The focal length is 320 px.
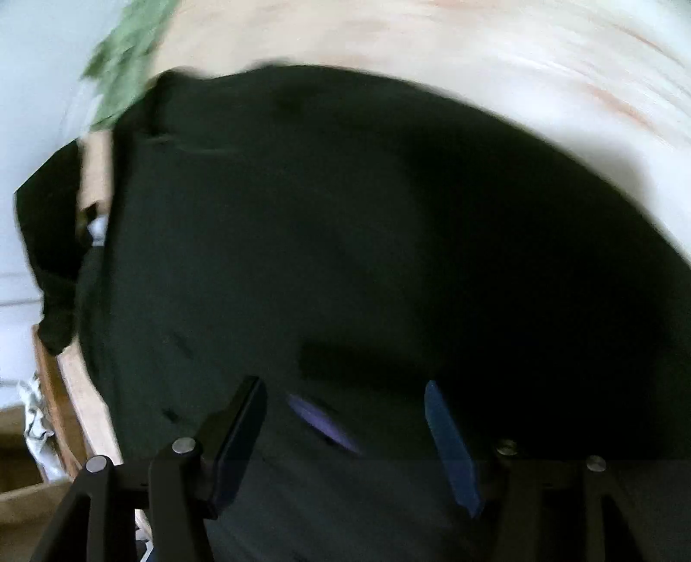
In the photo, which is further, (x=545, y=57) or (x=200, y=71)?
(x=200, y=71)

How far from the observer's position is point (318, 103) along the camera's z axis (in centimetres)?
11.8

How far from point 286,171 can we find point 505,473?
130mm

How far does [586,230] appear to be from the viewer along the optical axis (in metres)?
0.084

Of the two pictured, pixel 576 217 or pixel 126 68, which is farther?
pixel 126 68

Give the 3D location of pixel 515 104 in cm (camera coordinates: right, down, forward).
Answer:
(5.9, -7.0, 8.9)

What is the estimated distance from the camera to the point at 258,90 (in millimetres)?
129

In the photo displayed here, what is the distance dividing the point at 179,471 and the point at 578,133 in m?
0.150

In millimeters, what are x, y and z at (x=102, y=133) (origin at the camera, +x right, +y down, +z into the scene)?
(-374, -249, 322)

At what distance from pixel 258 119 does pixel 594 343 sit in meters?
0.164

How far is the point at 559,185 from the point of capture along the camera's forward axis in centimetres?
8.7

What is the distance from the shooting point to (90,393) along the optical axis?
36.7 cm

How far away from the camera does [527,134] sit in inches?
3.51

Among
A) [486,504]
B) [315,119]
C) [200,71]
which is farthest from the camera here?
[200,71]

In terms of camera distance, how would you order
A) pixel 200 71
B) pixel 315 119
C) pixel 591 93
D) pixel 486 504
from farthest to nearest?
1. pixel 200 71
2. pixel 315 119
3. pixel 591 93
4. pixel 486 504

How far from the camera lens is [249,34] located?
0.155 meters

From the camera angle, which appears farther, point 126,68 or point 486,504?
point 126,68

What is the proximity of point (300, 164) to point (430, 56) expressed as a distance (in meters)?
0.073

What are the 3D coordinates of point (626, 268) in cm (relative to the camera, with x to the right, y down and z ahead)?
(9.1, -1.0, 7.7)

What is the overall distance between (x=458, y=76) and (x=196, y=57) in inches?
8.97

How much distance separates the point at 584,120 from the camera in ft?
0.249

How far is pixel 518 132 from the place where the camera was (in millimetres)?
90

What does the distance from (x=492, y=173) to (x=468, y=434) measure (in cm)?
7.5
